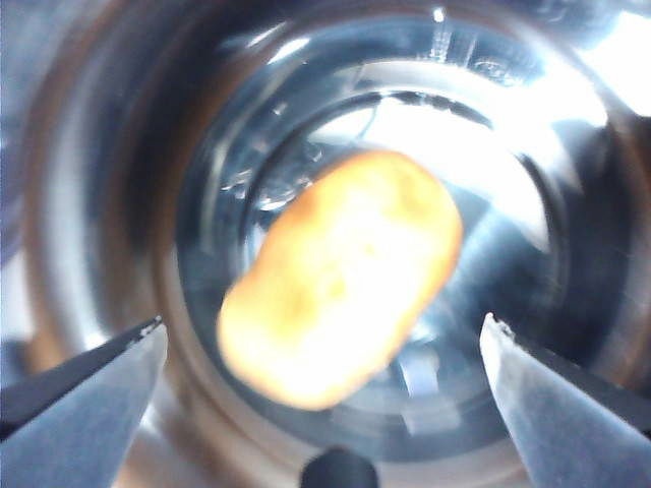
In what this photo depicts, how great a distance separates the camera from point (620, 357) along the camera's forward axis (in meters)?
0.158

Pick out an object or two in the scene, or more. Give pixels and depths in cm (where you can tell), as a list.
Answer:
- orange-brown potato (341, 276): 12.8 cm
- shiny pot (103, 203)

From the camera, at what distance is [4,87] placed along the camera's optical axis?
0.364 ft

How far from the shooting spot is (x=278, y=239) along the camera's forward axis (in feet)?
0.460

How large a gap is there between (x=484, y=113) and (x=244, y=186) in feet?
0.327

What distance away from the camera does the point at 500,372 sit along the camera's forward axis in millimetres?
103

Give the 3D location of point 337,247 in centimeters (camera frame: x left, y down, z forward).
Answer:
(-0.1, 0.1, 12.9)

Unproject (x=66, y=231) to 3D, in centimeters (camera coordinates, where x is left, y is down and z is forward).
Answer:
(8.0, -0.3, 13.8)

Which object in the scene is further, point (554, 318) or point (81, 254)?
point (554, 318)

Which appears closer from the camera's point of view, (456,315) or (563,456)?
(563,456)

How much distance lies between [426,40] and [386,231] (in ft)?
0.271

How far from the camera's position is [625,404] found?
0.226 ft

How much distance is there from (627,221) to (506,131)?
0.053 m

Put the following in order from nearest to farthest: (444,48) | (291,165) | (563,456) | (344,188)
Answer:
(563,456), (344,188), (444,48), (291,165)

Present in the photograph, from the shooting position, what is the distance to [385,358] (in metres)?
0.133

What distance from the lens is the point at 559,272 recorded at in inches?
6.96

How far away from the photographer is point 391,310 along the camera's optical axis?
13.0 centimetres

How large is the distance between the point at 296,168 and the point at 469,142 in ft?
0.232
